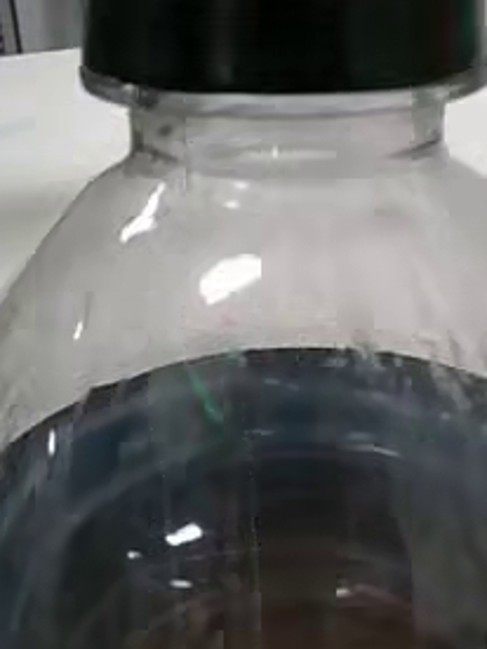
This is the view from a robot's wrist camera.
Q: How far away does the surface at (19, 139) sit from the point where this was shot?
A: 57.0 centimeters
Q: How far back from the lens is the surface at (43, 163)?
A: 53.2 centimeters
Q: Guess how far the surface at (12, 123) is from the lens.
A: 59.9 centimeters
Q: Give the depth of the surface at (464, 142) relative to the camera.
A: 54.9 centimeters
